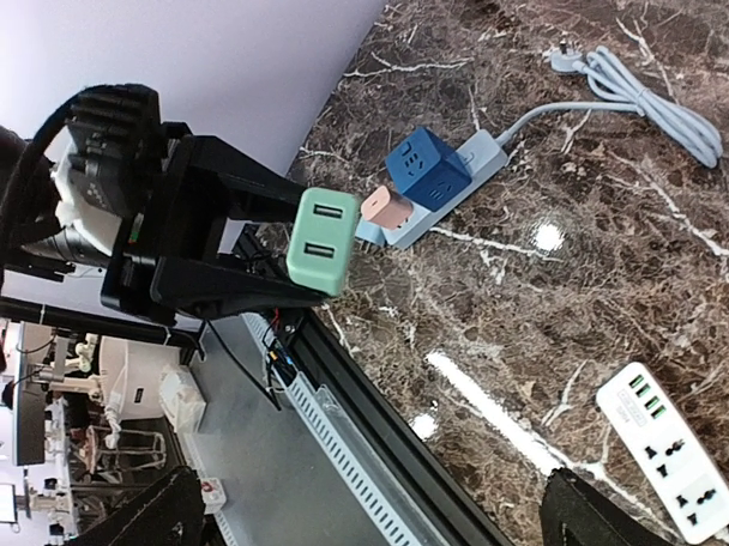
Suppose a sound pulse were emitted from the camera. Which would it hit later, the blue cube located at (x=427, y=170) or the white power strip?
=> the blue cube
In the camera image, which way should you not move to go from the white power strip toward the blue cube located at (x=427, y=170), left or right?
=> right
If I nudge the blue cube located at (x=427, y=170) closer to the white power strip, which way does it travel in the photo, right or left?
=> right
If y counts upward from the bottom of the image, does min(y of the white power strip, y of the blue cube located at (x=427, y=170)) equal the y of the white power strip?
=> yes
